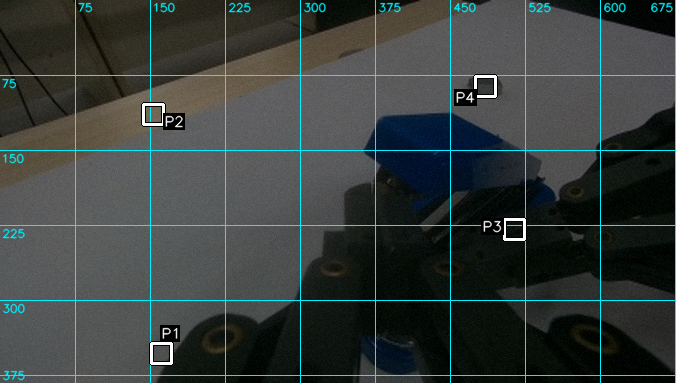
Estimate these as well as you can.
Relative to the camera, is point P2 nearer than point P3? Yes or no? No
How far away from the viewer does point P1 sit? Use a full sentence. The estimated depth of point P1 from the camera is 13.5 centimeters.
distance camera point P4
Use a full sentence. The scene depth at point P4 is 27.1 centimeters.
